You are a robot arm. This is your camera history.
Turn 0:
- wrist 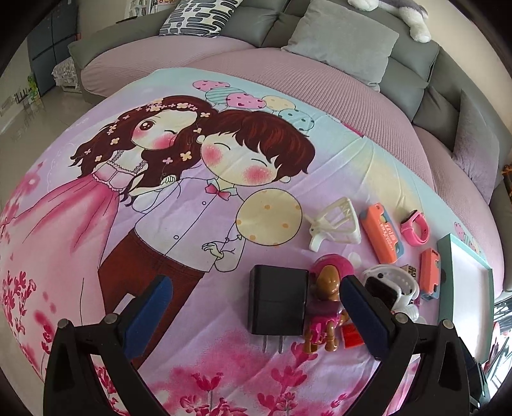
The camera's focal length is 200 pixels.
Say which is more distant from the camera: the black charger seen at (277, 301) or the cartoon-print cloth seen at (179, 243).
The farther one is the cartoon-print cloth.
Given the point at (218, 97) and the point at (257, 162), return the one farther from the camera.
The point at (218, 97) is further away.
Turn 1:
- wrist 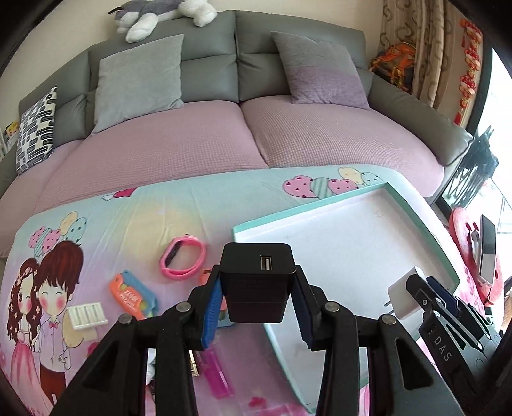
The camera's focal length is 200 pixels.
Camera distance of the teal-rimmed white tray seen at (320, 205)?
That's 271 mm.
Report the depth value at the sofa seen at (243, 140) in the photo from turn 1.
472 mm, roughly.
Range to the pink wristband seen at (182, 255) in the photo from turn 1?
Around 245 mm.
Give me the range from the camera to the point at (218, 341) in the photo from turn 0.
128 mm.
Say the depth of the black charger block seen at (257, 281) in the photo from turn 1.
Close to 107 mm.
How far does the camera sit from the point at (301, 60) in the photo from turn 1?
It's about 583 mm away.
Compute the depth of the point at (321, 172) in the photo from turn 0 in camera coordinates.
Roughly 226 mm.
